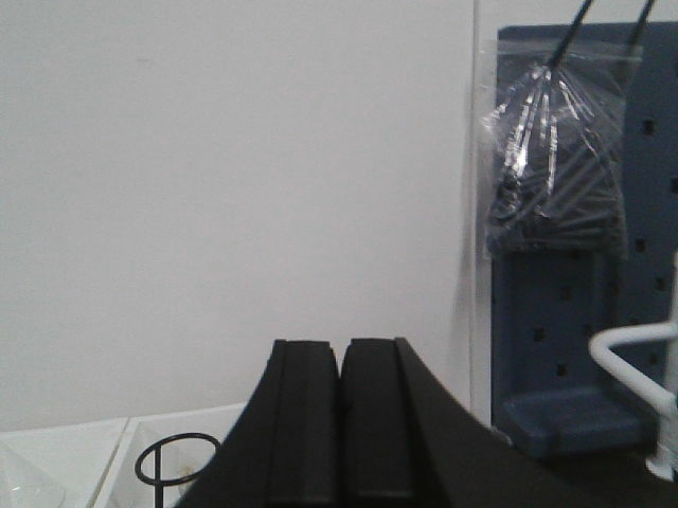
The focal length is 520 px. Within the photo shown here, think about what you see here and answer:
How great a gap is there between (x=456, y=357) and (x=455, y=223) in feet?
0.612

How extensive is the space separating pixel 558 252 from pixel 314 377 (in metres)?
0.644

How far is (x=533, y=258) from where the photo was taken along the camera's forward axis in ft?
2.208

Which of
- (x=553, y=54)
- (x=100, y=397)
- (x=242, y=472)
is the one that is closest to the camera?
(x=242, y=472)

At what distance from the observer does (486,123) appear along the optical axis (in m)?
0.633

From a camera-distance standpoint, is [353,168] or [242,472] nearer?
[242,472]

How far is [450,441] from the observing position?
0.254 ft

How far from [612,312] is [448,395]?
69.9 centimetres

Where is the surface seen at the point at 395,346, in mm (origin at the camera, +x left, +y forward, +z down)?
(-11, 111, 23)

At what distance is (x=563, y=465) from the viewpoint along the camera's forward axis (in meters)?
0.647

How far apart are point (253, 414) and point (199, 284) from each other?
600 millimetres

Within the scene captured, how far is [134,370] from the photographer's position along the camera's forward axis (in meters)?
0.674

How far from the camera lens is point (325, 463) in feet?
0.249

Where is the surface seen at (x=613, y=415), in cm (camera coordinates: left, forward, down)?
(-34.0, 66.3, 21.9)

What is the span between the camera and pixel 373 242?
0.679m

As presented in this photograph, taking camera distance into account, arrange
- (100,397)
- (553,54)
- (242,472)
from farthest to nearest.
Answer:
1. (100,397)
2. (553,54)
3. (242,472)

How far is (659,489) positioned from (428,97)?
1.712ft

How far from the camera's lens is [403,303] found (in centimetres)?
69.9

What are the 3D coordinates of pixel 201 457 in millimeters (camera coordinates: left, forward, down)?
(147, 556, 229)

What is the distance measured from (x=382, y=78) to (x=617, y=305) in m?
0.426

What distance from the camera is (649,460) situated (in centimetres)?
63.1

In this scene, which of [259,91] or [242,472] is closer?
[242,472]

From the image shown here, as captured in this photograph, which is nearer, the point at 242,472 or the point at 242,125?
the point at 242,472
